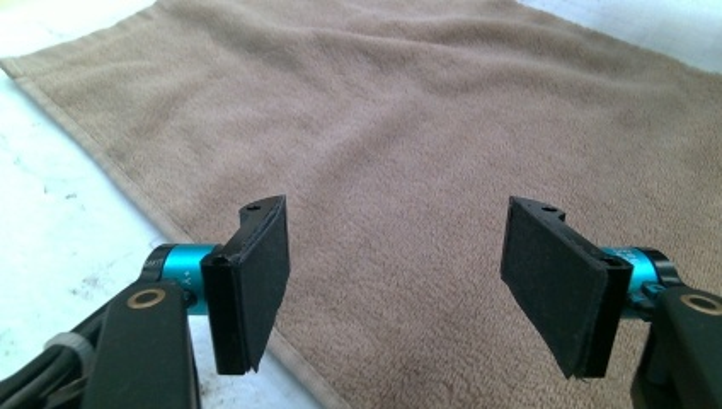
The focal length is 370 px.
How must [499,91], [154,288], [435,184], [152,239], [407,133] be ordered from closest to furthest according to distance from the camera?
1. [154,288]
2. [152,239]
3. [435,184]
4. [407,133]
5. [499,91]

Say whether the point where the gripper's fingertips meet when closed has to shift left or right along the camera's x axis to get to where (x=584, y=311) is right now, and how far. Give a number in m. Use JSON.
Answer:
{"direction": "right", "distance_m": 0.034}

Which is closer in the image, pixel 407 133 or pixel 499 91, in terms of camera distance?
pixel 407 133

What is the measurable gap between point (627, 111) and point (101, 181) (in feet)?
1.09

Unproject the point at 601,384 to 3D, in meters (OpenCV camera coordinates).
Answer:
(0.097, 0.073, 0.148)

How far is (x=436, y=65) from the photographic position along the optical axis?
273 millimetres

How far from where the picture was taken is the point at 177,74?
25.0 cm

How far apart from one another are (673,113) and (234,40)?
1.048 ft

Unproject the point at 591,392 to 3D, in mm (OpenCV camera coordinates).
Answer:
(92, 75, 146)

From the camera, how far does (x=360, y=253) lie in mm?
177

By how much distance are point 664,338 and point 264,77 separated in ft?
0.82

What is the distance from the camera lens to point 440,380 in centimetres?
14.5

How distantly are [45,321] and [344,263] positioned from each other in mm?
125

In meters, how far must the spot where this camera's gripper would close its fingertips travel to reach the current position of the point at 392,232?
0.07

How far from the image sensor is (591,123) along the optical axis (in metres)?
0.25

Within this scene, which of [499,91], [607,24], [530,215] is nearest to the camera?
[530,215]

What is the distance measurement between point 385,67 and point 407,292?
173 mm

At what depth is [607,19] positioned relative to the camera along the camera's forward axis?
334 millimetres

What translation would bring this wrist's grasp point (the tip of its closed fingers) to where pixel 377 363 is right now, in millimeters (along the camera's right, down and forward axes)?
(-3, 56, 34)

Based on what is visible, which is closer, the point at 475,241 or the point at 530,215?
the point at 530,215

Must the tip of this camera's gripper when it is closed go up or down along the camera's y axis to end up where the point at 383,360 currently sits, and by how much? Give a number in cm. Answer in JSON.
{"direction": "down", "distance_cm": 5.5}

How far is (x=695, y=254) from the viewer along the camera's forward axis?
188 mm

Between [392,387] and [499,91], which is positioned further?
[499,91]

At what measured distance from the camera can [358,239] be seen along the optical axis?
0.596ft

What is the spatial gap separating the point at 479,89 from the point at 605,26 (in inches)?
6.54

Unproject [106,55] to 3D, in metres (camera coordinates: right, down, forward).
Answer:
(-0.180, -0.105, 0.258)

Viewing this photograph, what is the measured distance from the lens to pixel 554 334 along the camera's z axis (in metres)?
0.08
